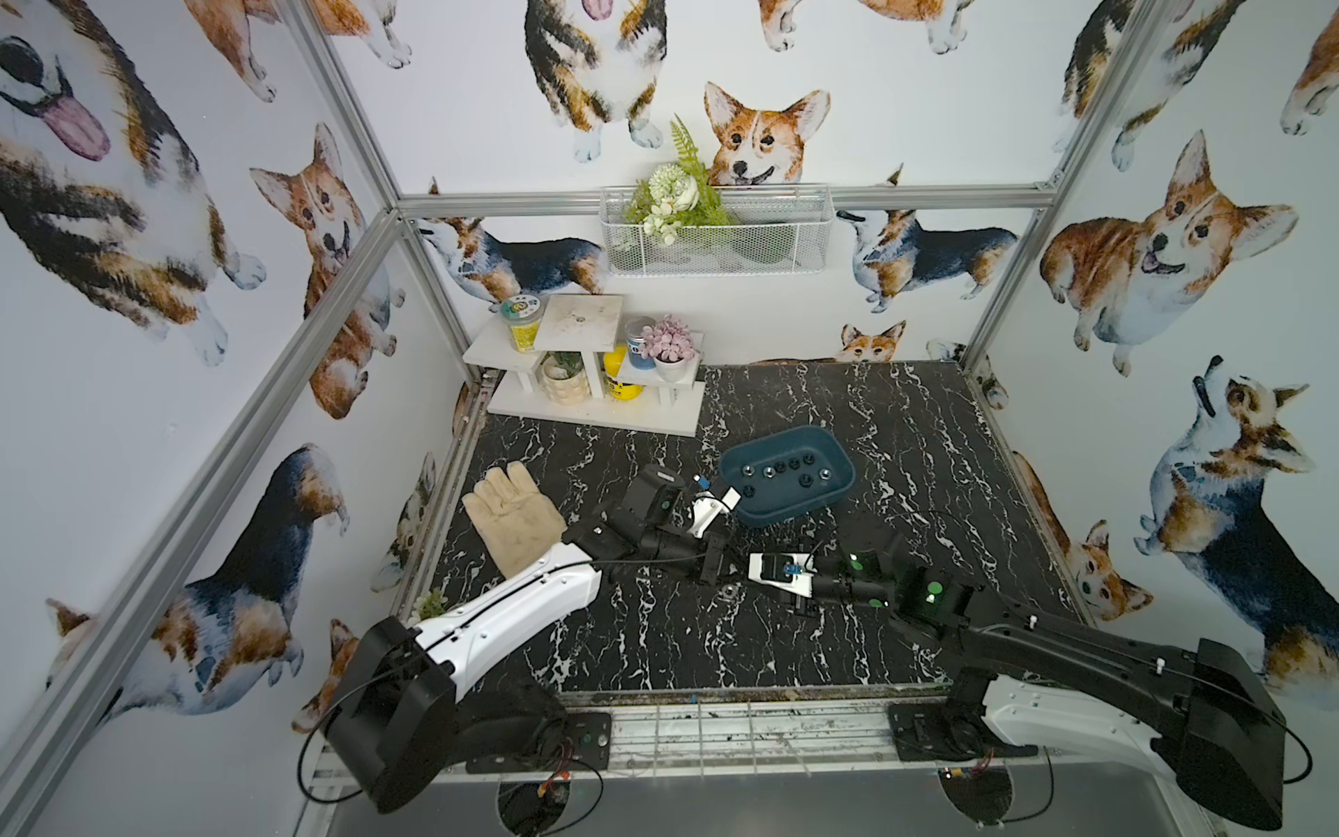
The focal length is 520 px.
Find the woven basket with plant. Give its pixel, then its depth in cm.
(566, 381), 110.5 cm
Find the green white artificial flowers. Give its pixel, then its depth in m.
(679, 192), 0.787 m
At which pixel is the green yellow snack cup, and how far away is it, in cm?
(523, 312), 99.5 cm
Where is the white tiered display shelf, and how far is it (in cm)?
(579, 372), 110.8 cm
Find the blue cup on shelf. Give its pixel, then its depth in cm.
(634, 326), 98.5 cm
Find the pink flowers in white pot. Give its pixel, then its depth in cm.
(669, 342), 91.5 cm
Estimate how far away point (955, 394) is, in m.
1.195
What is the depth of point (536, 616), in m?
0.509
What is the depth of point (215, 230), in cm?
59.2
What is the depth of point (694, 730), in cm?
76.4
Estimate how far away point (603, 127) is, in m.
0.863
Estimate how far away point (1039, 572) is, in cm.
91.9
